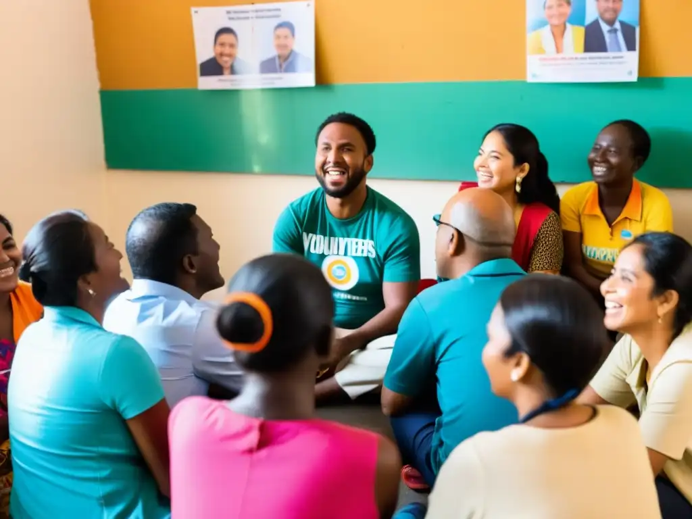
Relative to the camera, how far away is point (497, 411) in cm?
152

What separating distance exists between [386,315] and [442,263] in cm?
65

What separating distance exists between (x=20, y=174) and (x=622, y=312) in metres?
2.95

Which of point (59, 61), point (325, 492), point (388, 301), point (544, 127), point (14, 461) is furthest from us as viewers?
point (59, 61)

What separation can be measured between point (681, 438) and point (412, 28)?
2.18 metres

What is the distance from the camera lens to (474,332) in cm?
152

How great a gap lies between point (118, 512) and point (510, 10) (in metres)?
2.44

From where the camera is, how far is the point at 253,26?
3256 millimetres

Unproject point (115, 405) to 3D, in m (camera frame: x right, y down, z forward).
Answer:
(-0.45, 0.29, 1.31)

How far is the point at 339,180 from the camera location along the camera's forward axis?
2453 millimetres

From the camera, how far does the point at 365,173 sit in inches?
98.3

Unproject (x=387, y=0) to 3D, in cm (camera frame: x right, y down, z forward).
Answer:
(19, -117, 302)

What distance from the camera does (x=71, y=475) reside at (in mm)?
1361

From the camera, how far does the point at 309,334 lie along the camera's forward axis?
1.08 m

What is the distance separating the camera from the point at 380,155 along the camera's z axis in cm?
320

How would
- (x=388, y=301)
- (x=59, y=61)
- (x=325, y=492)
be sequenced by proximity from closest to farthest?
(x=325, y=492), (x=388, y=301), (x=59, y=61)

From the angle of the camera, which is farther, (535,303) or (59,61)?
(59,61)

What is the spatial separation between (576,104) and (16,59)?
8.69 feet

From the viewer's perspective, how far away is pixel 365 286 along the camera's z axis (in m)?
2.48

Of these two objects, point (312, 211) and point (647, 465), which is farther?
point (312, 211)

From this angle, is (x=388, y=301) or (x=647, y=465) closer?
(x=647, y=465)

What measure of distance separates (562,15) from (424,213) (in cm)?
104

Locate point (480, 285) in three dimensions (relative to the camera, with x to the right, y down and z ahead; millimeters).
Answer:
(313, 61, 1557)
